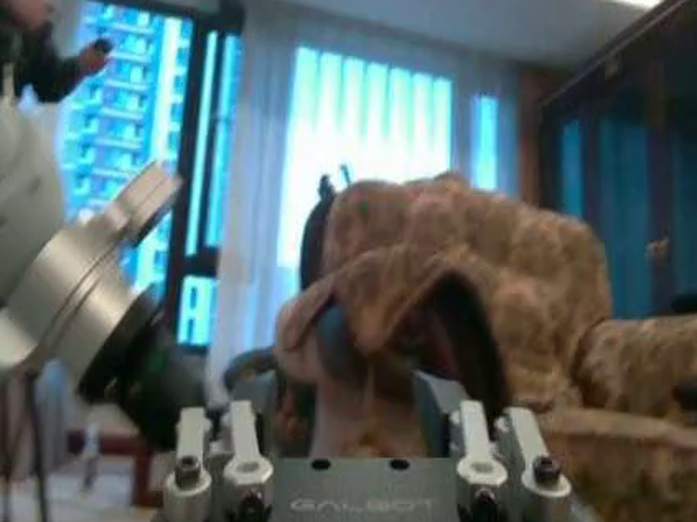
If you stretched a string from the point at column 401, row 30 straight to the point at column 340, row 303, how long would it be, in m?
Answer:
3.173 meters.
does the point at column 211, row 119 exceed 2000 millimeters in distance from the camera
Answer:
Yes.
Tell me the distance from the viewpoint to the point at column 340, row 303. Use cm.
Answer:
100.6 centimeters.
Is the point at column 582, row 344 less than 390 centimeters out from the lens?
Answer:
Yes.
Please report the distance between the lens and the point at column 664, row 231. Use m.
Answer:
2.884 meters.
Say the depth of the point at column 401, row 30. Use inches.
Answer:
152.0 inches.
